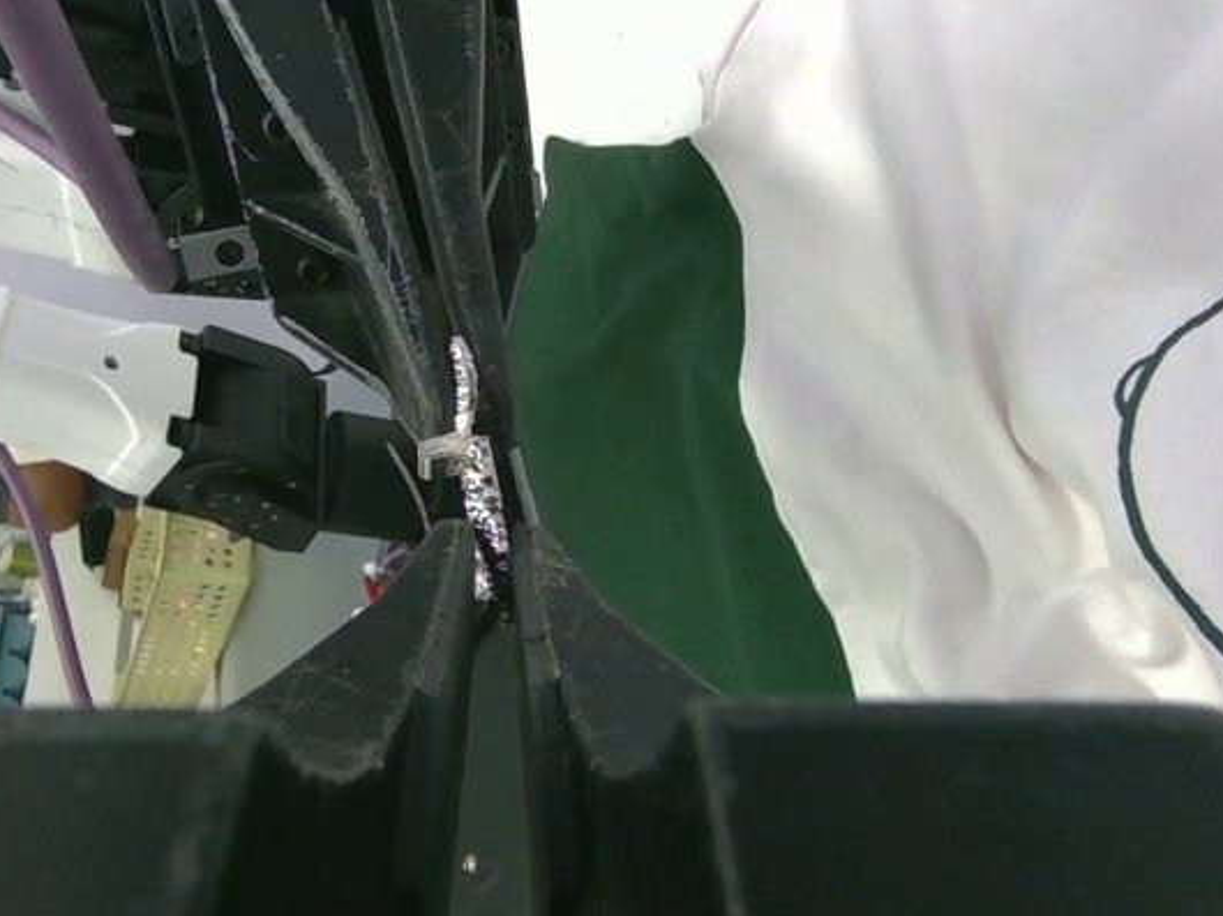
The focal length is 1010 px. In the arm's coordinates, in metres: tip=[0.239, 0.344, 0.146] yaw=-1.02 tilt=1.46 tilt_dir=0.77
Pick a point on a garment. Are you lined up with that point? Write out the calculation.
Garment: at (1076, 102)
Spot straight below the gripper: (1057, 636)
Error right in the picture ≈ 0.034 m
Error up in the picture ≈ 0.116 m
Picture right, in the arm's axes = (cos(yaw), sin(yaw)) = (cos(-1.02), sin(-1.02)) = (0.523, -0.852)
Picture up, in the arm's axes = (-sin(yaw), cos(yaw)) = (0.852, 0.523)
Move = error right × picture right + error up × picture up = 0.034 × (0.523, -0.852) + 0.116 × (0.852, 0.523) = (0.117, 0.032) m
New position = tip + move = (0.239, 0.344) + (0.117, 0.032) = (0.356, 0.376) m
Length of the move = √(0.117² + 0.032²) = 0.121 m
Lined up (within 0.02 m)? 0.121 ≥ 0.02, so no
